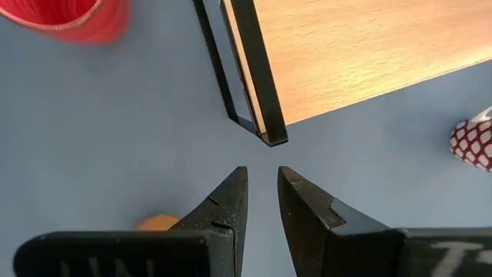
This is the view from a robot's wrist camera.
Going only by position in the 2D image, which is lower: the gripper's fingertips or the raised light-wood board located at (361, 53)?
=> the gripper's fingertips
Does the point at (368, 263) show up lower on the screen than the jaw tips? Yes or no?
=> yes
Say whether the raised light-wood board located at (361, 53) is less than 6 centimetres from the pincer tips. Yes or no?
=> no
